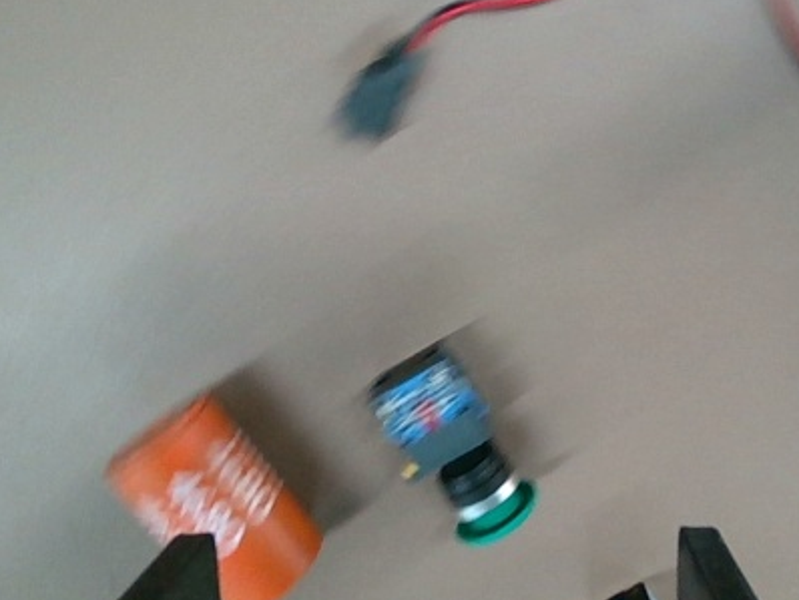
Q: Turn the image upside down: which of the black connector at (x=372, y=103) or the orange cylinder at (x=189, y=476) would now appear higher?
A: The orange cylinder.
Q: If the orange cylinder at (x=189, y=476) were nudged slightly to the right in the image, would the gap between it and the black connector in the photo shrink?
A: Yes.
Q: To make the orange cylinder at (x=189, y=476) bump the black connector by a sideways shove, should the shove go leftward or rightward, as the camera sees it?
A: Rightward.
